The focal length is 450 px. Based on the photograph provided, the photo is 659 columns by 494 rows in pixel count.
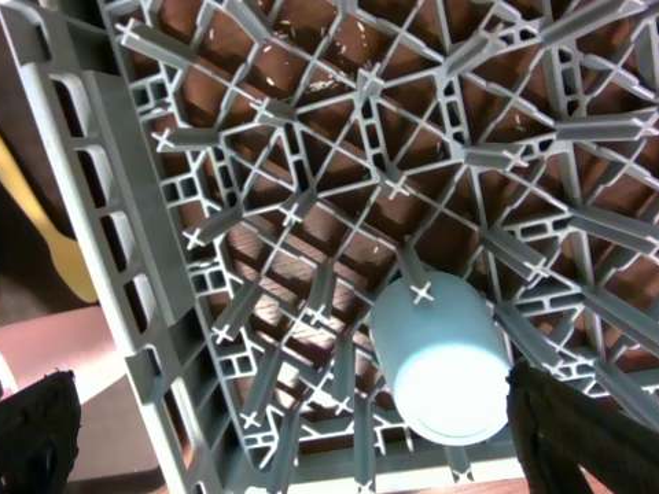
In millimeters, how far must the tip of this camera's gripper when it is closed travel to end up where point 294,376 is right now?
247

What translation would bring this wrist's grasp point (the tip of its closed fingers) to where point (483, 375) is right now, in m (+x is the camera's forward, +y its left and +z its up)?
(0.120, -0.081, -0.025)

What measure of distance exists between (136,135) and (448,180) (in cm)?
20.4

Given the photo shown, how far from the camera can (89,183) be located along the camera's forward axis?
0.797ft

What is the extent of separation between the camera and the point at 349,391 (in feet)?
0.823

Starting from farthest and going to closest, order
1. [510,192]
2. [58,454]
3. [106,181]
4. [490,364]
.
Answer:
[510,192] > [106,181] > [490,364] > [58,454]

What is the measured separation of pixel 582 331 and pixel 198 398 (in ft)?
0.860

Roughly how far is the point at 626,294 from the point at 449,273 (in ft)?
0.402

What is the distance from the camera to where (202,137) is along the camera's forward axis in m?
0.253

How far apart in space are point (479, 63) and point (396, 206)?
0.097 metres

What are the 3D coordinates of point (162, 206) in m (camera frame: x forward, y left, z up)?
(0.295, 0.114, 0.028)

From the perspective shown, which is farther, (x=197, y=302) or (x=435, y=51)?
(x=197, y=302)

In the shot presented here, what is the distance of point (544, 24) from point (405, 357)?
0.203 m

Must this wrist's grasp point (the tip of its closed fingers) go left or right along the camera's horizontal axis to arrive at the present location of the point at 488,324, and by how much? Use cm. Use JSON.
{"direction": "right", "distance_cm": 9.0}

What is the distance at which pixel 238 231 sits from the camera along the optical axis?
0.312m

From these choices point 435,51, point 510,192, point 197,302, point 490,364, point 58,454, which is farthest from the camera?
point 197,302

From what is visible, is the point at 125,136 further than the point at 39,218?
No

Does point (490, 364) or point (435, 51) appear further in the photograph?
point (435, 51)

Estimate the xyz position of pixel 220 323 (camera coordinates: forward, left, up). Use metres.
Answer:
(0.241, 0.060, -0.042)

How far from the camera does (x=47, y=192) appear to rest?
31.5 cm

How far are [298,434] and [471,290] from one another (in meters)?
0.155

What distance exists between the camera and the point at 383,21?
26.5 centimetres

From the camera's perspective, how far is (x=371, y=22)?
26.9 centimetres

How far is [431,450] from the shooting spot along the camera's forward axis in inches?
12.81

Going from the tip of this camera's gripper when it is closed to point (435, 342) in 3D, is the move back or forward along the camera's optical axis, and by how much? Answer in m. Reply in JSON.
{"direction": "forward", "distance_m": 0.123}

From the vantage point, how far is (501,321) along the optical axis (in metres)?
0.289

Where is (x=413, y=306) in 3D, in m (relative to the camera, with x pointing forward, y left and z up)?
(0.251, -0.046, -0.033)
